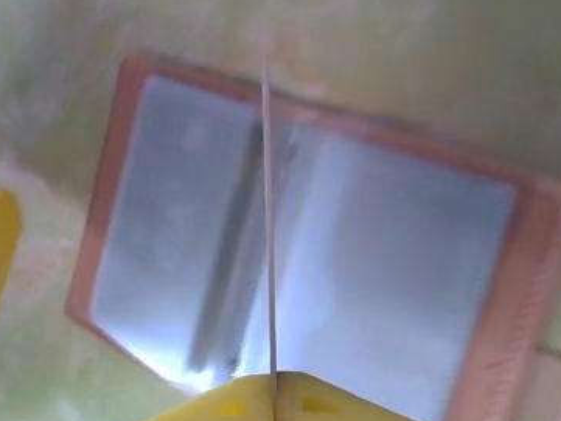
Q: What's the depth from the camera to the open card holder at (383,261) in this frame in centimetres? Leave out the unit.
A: 17
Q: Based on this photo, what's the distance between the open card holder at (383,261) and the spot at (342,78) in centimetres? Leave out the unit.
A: 6
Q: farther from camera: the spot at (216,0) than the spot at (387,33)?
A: Yep
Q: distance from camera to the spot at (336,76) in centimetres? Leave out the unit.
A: 18
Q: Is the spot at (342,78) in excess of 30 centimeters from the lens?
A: Nope
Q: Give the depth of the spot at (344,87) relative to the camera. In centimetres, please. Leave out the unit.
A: 18
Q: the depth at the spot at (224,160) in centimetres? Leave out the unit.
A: 19
